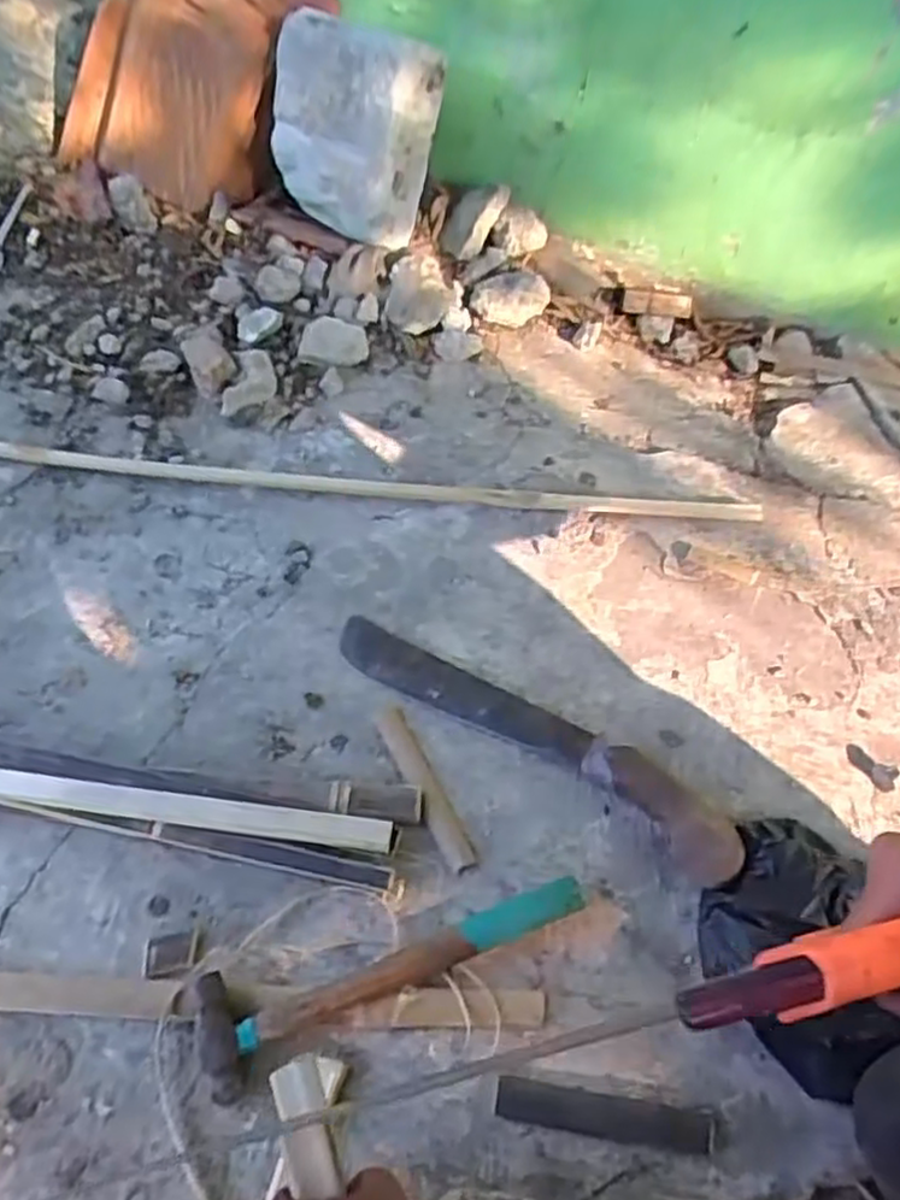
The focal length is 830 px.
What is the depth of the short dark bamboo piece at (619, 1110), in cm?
55.4
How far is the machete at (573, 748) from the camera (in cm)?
71.6
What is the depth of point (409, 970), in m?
0.574
